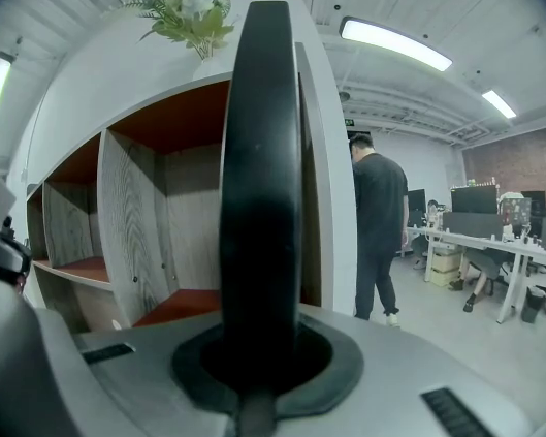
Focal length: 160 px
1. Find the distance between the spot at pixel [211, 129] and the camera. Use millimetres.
201 millimetres
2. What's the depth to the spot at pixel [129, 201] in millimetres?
173 millimetres
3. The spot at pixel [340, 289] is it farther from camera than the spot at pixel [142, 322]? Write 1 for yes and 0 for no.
1
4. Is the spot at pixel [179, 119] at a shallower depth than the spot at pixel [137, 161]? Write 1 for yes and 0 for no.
1
